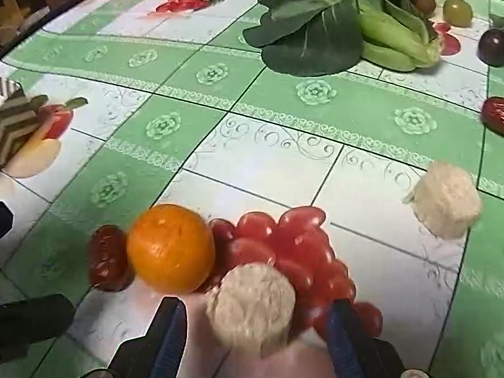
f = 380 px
Prompt: If the photo were flipped upside down, which of the dark plum or the red date would end up nearer the top edge?
Response: The red date.

Prompt: Suppose the image were accidentally flipped horizontally. Would the beige round chunk then show up to the left or right of the dark plum?
Response: Right.

Prompt: Scanning the photo from left to right, which object comes up first: the beige round chunk or the dark plum?
Response: The beige round chunk.

Prompt: If you faced the camera, which of your ears, left or right, would be farther from the red date?
Response: Left.

Prompt: Sorting items by how far they are from the camera, closest first, does the dark plum come after the beige round chunk?
Response: Yes.

Prompt: Swinging the camera right or left: which one points it more away from the red date?
Response: Right.

